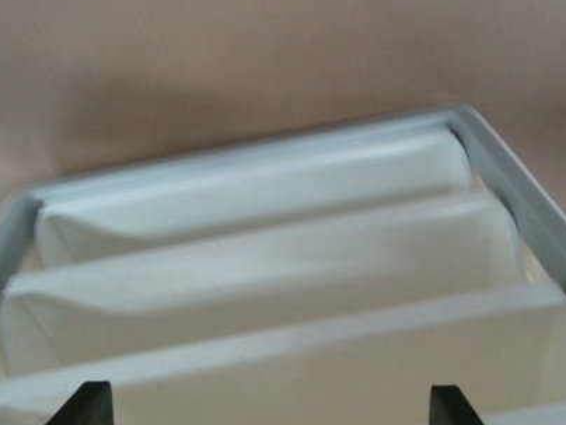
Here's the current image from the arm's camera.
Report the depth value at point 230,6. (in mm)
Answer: It's roughly 291 mm from the lens.
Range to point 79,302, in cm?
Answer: That's 28.2 cm.
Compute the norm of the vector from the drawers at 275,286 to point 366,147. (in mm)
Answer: My estimate is 100 mm.
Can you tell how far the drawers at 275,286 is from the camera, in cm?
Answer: Its depth is about 28.6 cm.
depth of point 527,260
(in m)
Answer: That's 0.245 m.
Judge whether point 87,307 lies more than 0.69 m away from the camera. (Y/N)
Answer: N
